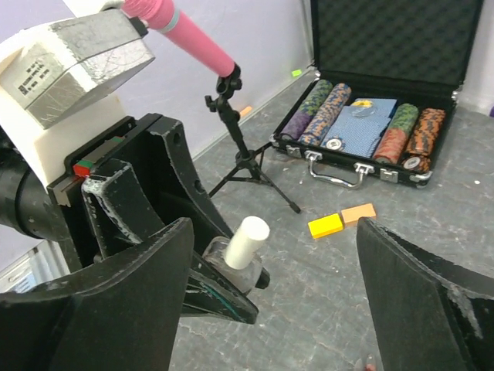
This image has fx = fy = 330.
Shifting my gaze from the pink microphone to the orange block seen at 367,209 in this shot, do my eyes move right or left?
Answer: right
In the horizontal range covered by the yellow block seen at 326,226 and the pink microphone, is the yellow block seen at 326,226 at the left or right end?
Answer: right
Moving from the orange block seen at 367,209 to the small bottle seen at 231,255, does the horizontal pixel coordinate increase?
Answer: no
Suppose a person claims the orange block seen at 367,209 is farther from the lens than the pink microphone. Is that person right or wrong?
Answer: right
